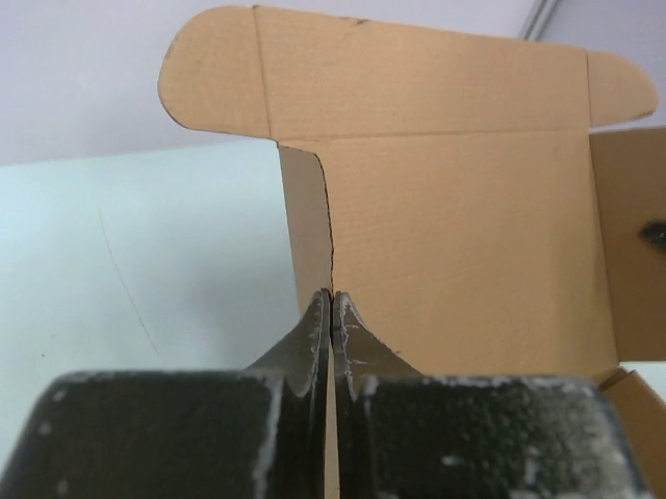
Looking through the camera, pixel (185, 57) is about 15.4 centimeters away.
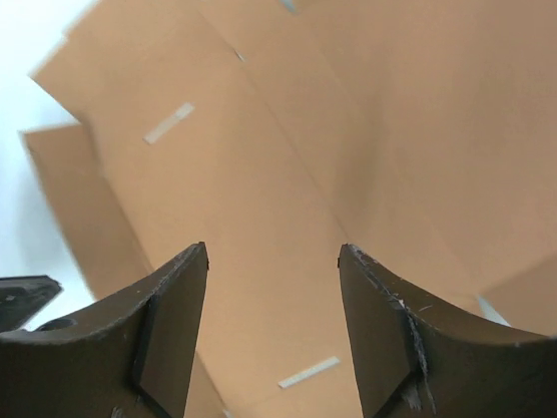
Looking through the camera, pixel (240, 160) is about 35.2 centimeters away.
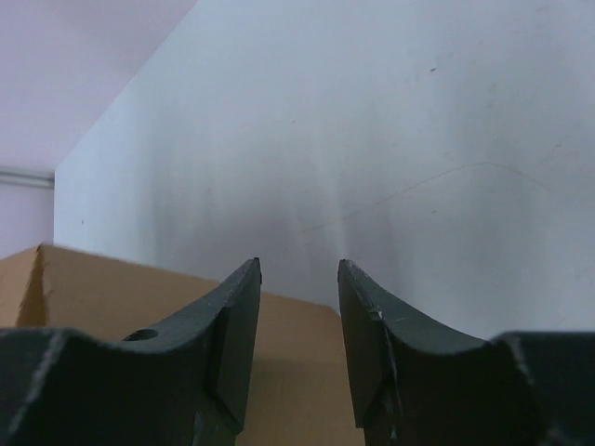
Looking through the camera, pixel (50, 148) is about 69.3 centimeters away.
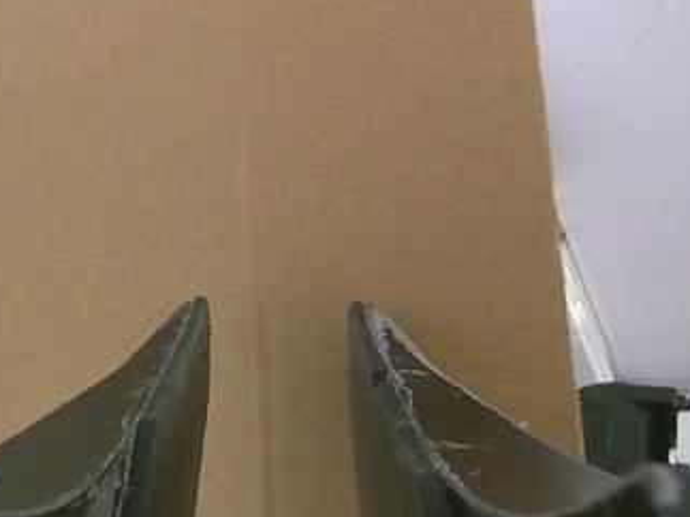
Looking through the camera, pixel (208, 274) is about 18.6 centimeters away.
